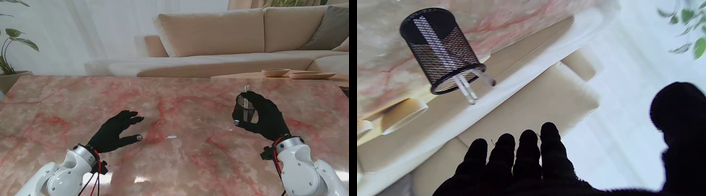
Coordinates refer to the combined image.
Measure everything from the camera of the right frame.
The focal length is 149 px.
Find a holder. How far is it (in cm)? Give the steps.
Position in the image: (439, 51)
Endpoints: (423, 71), (468, 42)
Apparent size = √((468 − 423)² + (71 − 42)²) = 54 px
Physical size ≈ 7.4 cm
Depth = focal length × physical size ÷ apparent size = 149 × 7.4 ÷ 54 = 20.4 cm
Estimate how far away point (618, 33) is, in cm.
63.6
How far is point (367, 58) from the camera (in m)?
0.221
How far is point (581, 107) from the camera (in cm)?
51.2
